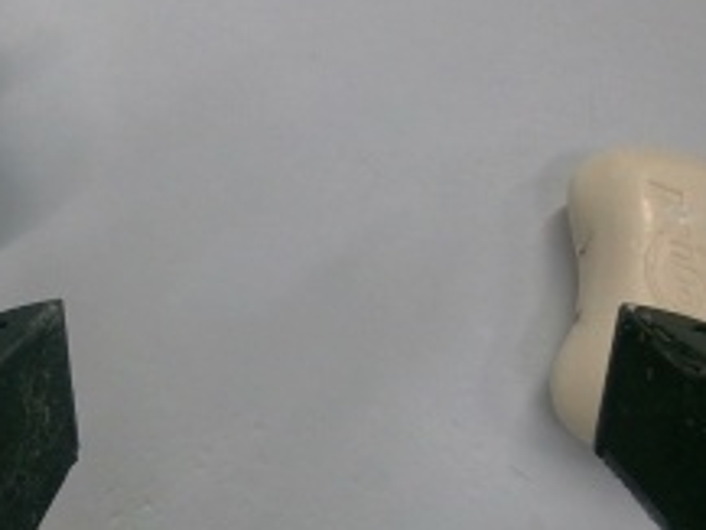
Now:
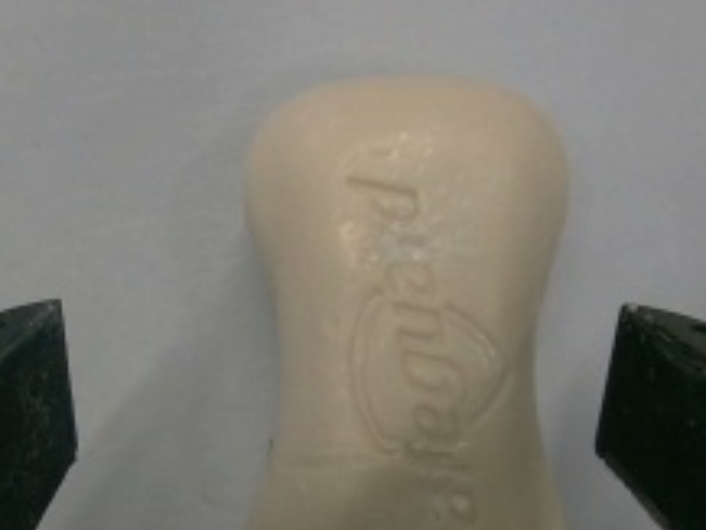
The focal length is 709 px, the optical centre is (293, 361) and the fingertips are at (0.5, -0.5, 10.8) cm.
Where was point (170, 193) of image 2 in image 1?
[504, 197]
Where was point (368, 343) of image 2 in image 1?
[656, 255]
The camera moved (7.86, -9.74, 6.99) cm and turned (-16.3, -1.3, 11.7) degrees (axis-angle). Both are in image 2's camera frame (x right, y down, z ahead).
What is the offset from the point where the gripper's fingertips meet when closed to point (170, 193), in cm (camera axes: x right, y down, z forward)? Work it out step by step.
Same point in image 1: (504, 197)
Lens distortion: small
With the camera's turn undone = (504, 197) rotated by (16.3, 1.3, -11.7) degrees = (485, -87)
Shift in x = 485 - 170 = 315 px
Pixels from centre = 485 - 293 = 192 px
Depth = (focal length * move right - pixels from centre * move ahead) / shift = (709 * 7.86 - 192 * 6.99) / 315 = (5572.74 - 1342.08) / 315 = 4230.66 / 315 = 13.4 cm
Right of the camera = (x - centre x) * depth / focal length = (170 - 293) * 13.4 / 709 = -2.3 cm
Down from the camera = (y - centre y) * depth / focal length = (193 - 361) * 13.4 / 709 = -3.2 cm
From the fingertips = (right, down, depth) - fingertips = (-2.3, -3.2, 13.4) - (0.5, -0.5, 10.8) = (-2.8, -2.7, 2.6) cm
Is that point where the fingertips would close? no
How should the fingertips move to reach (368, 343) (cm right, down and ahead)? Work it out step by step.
Same point in image 1: (656, 255)
Lens distortion: small
With the camera's turn undone = (656, 255) rotated by (16.3, 1.3, -11.7) degrees = (662, -54)
Shift in y = -54 - 343 = -397 px
Pixels from centre = -54 - 361 = -415 px
Depth = (focal length * move down - pixels from centre * move ahead) / shift = (709 * (-9.74) - (-415) * 6.99) / (-397) = (-6905.66 - (-2900.85)) / (-397) = -4004.81 / (-397) = 10.1 cm
Right of the camera = (x - centre x) * depth / focal length = (368 - 293) * 10.1 / 709 = 1.1 cm
Down from the camera = (y - centre y) * depth / focal length = (343 - 361) * 10.1 / 709 = -0.3 cm
From the fingertips = (right, down, depth) - fingertips = (1.1, -0.3, 10.1) - (0.5, -0.5, 10.8) = (0.6, 0.2, -0.7) cm
Is that point where the fingertips would close? yes
